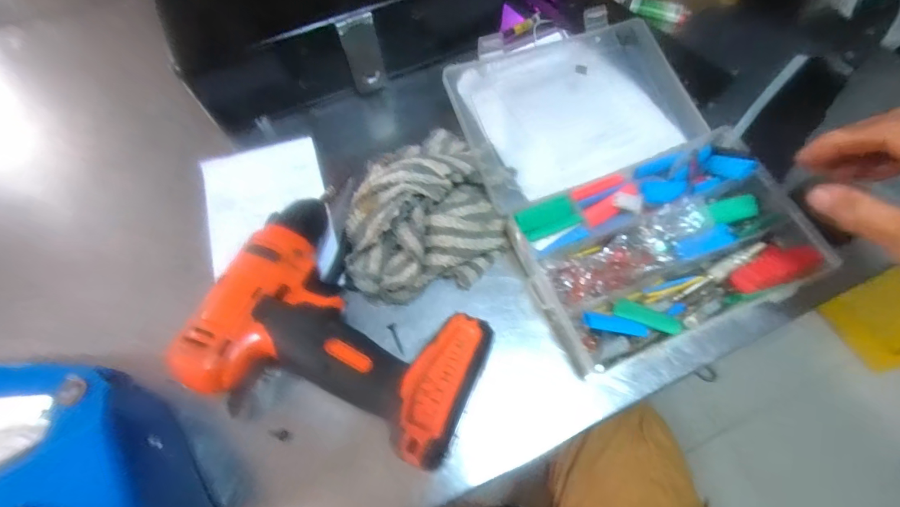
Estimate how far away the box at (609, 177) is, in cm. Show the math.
Edge pixels: (482, 39), (634, 357)
Physical size: about 28.3 cm
Apparent size = sqrt((634 - 482)^2 + (357 - 39)^2) = 352 px
Focal length: about 420 px
Distance = focal length * physical size / apparent size = 420 * 28.3 / 352 = 33.8 cm
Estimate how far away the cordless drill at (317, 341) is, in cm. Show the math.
Edge pixels: (217, 279), (448, 449)
Physical size: about 19.0 cm
Apparent size = sqrt((448 - 217)^2 + (449 - 279)^2) = 287 px
Distance = focal length * physical size / apparent size = 420 * 19.0 / 287 = 27.8 cm
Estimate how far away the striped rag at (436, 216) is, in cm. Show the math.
Edge pixels: (412, 144), (412, 300)
Physical size: about 12.1 cm
Apparent size = 300 - 144 = 156 px
Distance = focal length * physical size / apparent size = 420 * 12.1 / 156 = 32.6 cm
